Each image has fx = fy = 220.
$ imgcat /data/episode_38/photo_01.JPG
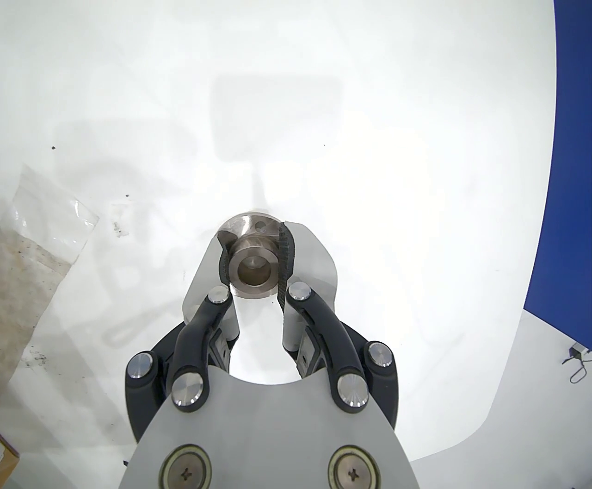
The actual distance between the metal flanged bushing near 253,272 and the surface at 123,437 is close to 20 centimetres.
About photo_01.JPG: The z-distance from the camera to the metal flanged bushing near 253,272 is 12 centimetres.
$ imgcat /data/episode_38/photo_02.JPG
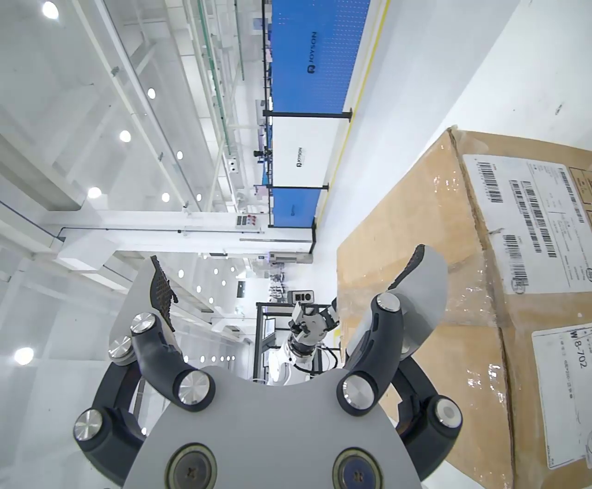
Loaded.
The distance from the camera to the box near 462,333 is 15 centimetres.
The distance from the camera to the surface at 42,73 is 233 centimetres.
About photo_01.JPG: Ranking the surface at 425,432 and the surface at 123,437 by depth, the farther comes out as the surface at 425,432.
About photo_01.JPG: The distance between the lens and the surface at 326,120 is 12 centimetres.
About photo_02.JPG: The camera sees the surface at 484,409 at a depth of 13 centimetres.
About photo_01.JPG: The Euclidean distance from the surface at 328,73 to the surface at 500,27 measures 11 centimetres.
